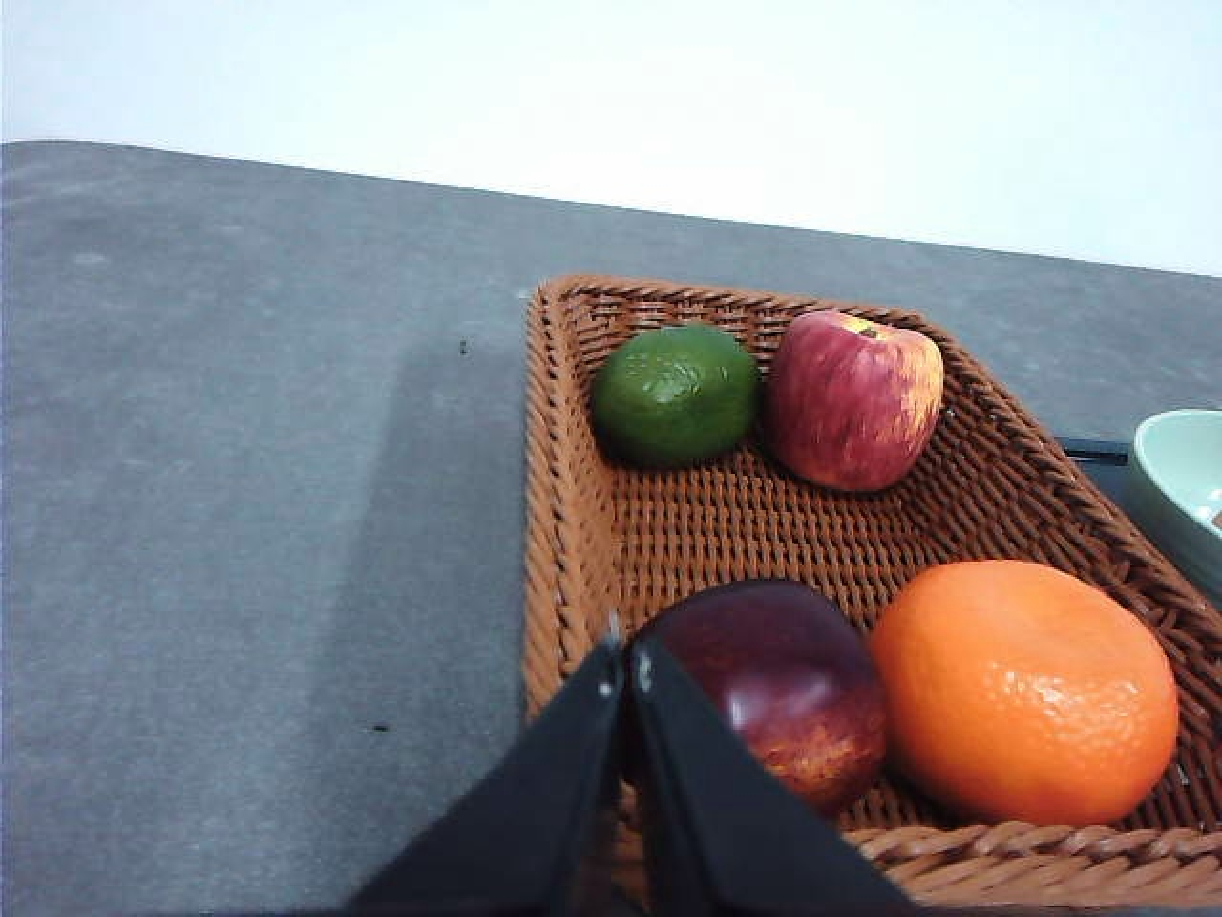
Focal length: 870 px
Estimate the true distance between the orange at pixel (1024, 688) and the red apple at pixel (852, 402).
~0.147 m
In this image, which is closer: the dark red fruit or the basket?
the dark red fruit
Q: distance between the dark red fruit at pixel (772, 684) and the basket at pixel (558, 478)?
~0.093 m
